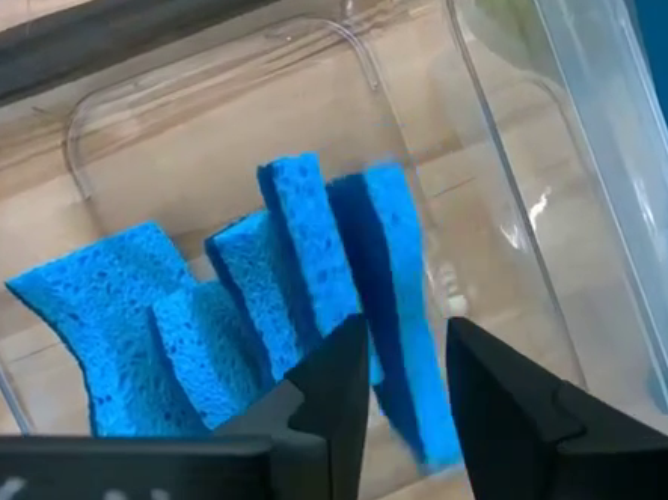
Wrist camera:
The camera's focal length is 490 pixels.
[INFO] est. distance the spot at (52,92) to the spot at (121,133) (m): 0.03
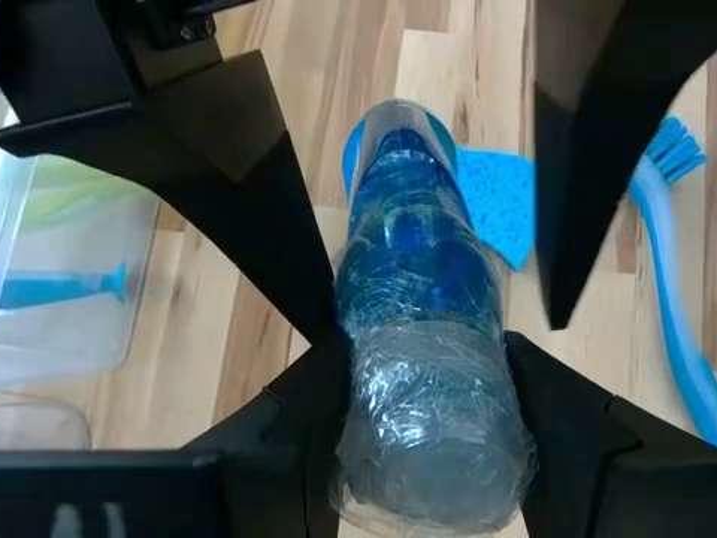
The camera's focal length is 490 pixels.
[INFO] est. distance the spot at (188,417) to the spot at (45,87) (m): 0.28
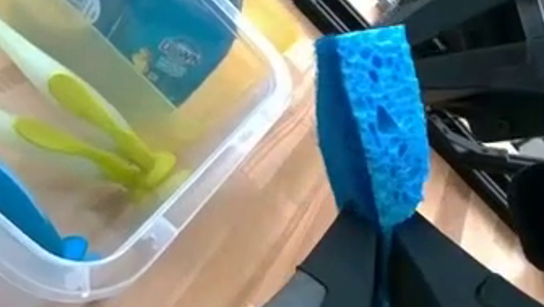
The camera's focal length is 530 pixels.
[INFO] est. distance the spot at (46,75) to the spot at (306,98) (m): 0.30
